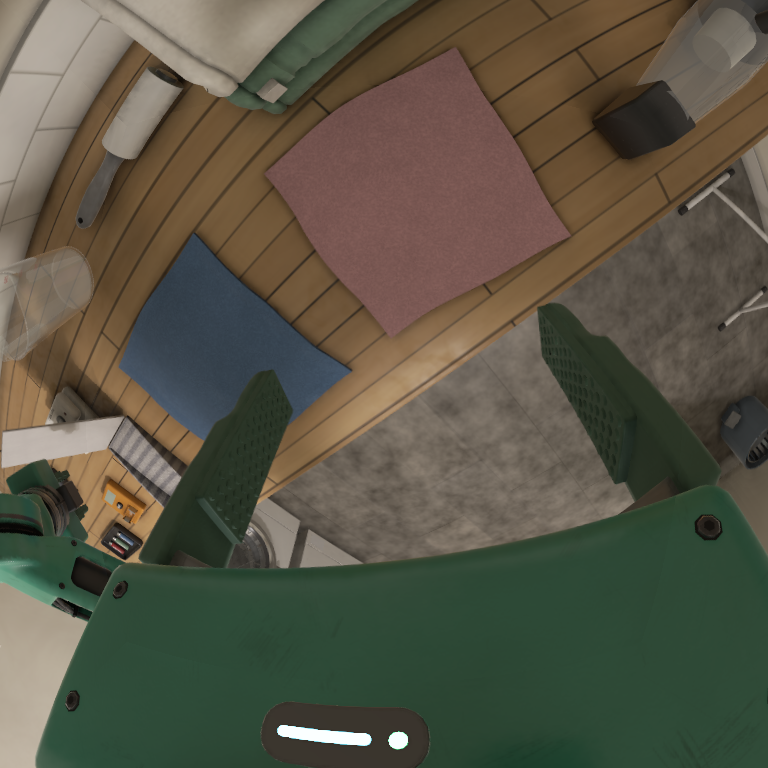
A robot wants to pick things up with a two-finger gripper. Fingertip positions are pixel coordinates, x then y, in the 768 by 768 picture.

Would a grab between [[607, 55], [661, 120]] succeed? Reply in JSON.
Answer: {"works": false, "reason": "finger_hits_object"}

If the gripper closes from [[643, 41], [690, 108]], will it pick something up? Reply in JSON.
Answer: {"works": false, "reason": "misses"}

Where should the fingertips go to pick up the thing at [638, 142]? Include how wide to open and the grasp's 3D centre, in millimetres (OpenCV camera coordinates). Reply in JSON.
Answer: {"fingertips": [[620, 90], [669, 151]], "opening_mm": 82, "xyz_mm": [261, -261, 250]}

